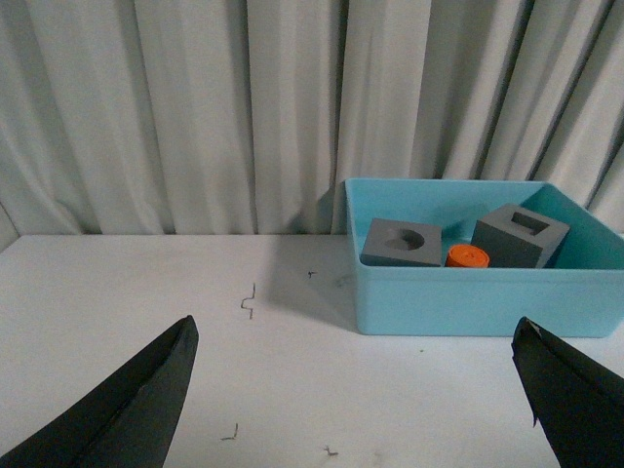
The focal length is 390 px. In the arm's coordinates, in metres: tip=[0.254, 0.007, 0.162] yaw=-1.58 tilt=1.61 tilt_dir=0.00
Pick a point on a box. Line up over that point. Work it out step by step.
Box: pixel (468, 297)
Going straight down, the gripper lands: below the picture
Error right in the picture ≈ 0.166 m
Error up in the picture ≈ 0.261 m
Picture right, in the arm's axes = (cos(yaw), sin(yaw)) = (cos(-1.58), sin(-1.58)) = (-0.009, -1.000)
Picture up, in the arm's axes = (-sin(yaw), cos(yaw)) = (1.000, -0.009)
Move = error right × picture right + error up × picture up = 0.166 × (-0.009, -1.000) + 0.261 × (1.000, -0.009) = (0.260, -0.168) m
Goal = tip + move = (0.254, 0.007) + (0.260, -0.168) = (0.514, -0.161) m
Distance to move = √(0.260² + (-0.168)²) = 0.310 m
Lined up before moving (within 0.02 m)? 0.310 ≥ 0.02, so no
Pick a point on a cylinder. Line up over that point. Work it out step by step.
Cylinder: pixel (468, 255)
Going straight down, the gripper lands: below the picture
Error right in the picture ≈ 0.187 m
Error up in the picture ≈ 0.329 m
Picture right, in the arm's axes = (cos(yaw), sin(yaw)) = (cos(-1.58), sin(-1.58)) = (-0.009, -1.000)
Picture up, in the arm's axes = (-sin(yaw), cos(yaw)) = (1.000, -0.009)
Move = error right × picture right + error up × picture up = 0.187 × (-0.009, -1.000) + 0.329 × (1.000, -0.009) = (0.327, -0.190) m
Goal = tip + move = (0.254, 0.007) + (0.327, -0.190) = (0.581, -0.183) m
Distance to move = √(0.327² + (-0.190)²) = 0.378 m
Lined up before moving (within 0.02 m)? 0.378 ≥ 0.02, so no
